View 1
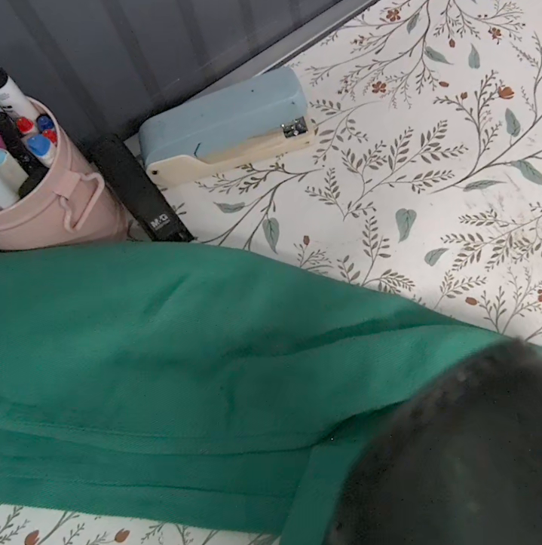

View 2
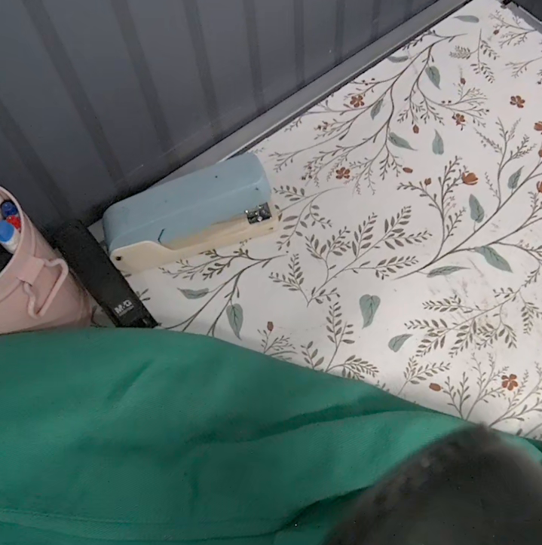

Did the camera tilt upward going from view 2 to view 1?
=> no
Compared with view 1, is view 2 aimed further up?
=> yes
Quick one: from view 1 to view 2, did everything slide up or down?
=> down
